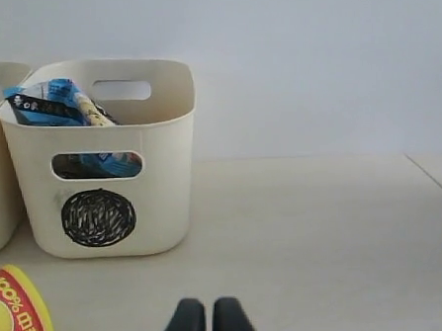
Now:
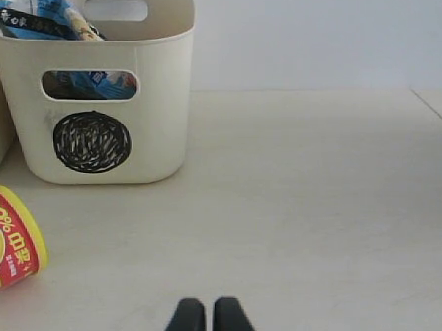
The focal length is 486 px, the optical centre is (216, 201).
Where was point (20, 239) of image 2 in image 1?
[28, 319]
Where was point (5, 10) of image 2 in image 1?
[18, 96]
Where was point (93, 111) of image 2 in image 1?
[100, 189]
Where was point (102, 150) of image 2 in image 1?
[108, 225]
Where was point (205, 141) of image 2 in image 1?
[207, 211]
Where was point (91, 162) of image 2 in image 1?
[97, 236]
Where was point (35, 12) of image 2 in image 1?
[46, 97]
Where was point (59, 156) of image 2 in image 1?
[67, 232]
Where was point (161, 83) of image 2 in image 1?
[164, 161]
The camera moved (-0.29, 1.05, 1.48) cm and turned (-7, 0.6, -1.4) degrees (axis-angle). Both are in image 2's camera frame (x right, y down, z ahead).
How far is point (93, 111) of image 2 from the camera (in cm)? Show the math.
In image 1: (100, 189)
Lens distortion: small
With the camera's turn undone = (100, 189) rotated by (7, -0.6, 1.4) degrees = (94, 126)
Disparity in y = 126 - 111 = 15 px
Pixels from centre = 126 - 201 = -75 px
Depth = (focal length * move down - pixels from centre * move ahead) / disparity = (486 * 1.05 - (-75) * 1.48) / 15 = (510.3 - (-111)) / 15 = 621.3 / 15 = 41.4 cm
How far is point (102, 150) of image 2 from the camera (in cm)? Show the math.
In image 1: (108, 225)
Lens distortion: small
With the camera's turn undone = (108, 225) rotated by (7, -0.6, 1.4) degrees = (103, 163)
Disparity in y = 163 - 150 = 13 px
Pixels from centre = 163 - 201 = -38 px
Depth = (focal length * move down - pixels from centre * move ahead) / disparity = (486 * 1.05 - (-38) * 1.48) / 13 = (510.3 - (-56.24)) / 13 = 566.54 / 13 = 43.6 cm
